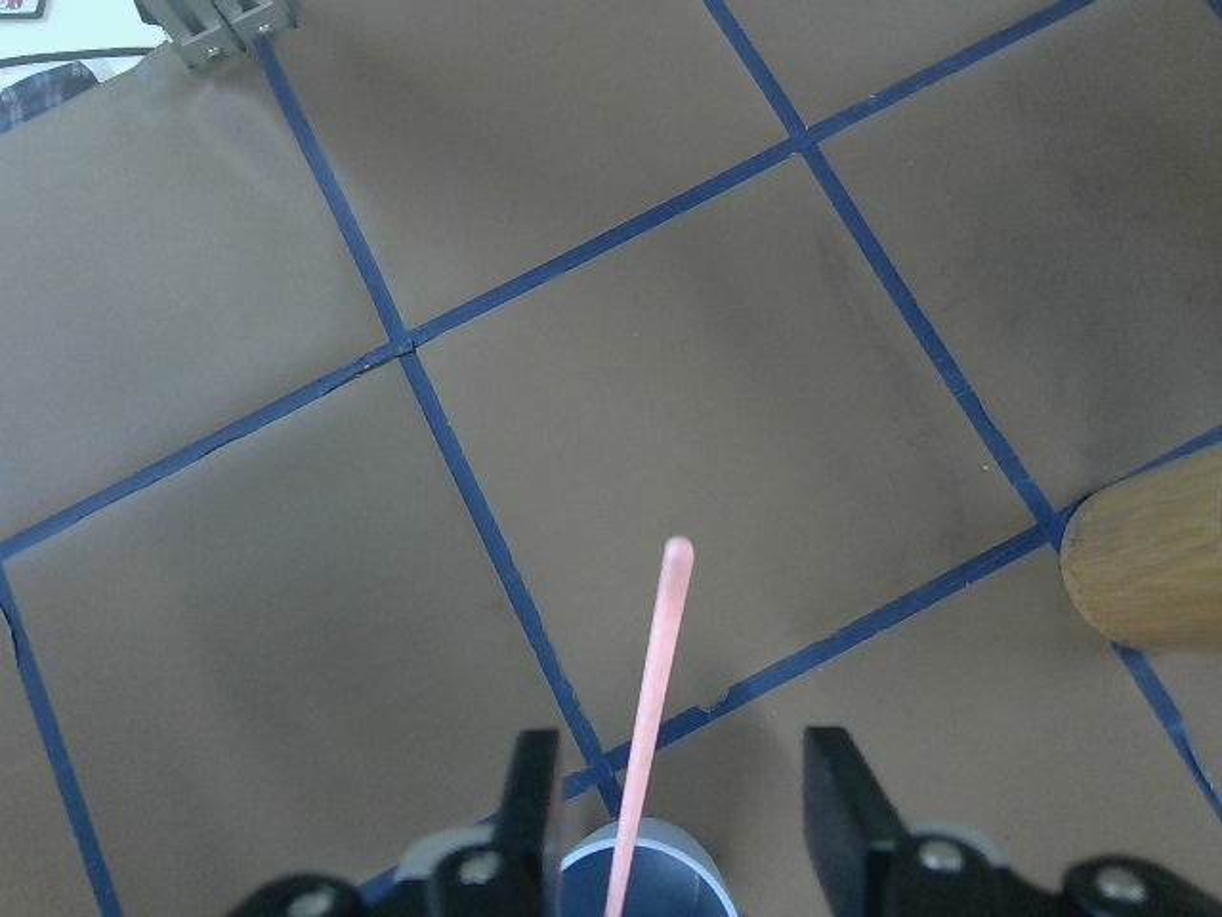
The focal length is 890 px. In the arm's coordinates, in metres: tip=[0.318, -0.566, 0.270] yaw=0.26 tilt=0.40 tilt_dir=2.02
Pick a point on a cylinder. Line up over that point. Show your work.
Cylinder: at (1142, 543)
Spot straight below the gripper: (691, 741)
Offset right in the image ≈ 0.181 m
Offset up in the image ≈ 0.073 m
Image right, in the arm's axes = (cos(yaw), sin(yaw)) = (cos(0.26), sin(0.26)) = (0.966, 0.257)
Image up, in the arm's axes = (-sin(yaw), cos(yaw)) = (-0.257, 0.966)
Move = offset right · image right + offset up · image up = 0.181 · (0.966, 0.257) + 0.073 · (-0.257, 0.966) = (0.156, 0.117) m
Target = tip + move = (0.318, -0.566) + (0.156, 0.117) = (0.474, -0.449) m
Length of the move = √(0.156² + 0.117²) = 0.195 m
Lined up to begin with (within 0.02 m)? 0.195 ≥ 0.02, so no
